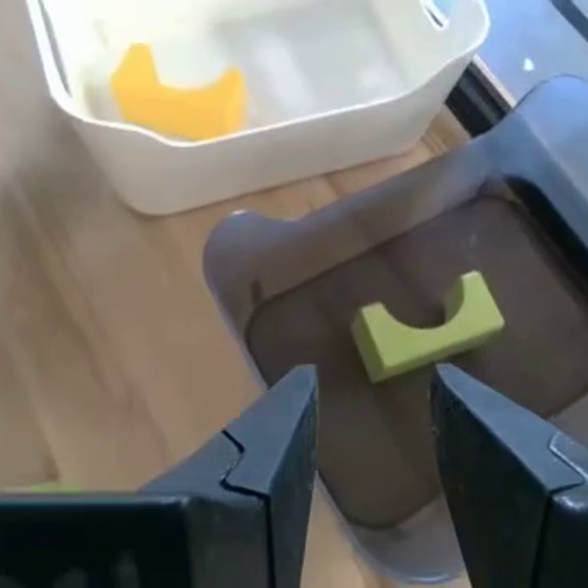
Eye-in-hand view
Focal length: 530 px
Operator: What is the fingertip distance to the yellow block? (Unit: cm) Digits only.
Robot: 22.0
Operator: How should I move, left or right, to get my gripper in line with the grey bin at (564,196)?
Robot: right
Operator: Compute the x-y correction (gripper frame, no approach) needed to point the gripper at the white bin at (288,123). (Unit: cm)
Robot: left: 2.9 / up: 4.5
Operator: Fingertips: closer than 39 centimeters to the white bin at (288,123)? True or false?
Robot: true
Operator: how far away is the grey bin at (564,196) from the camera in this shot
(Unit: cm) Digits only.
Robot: 27.9
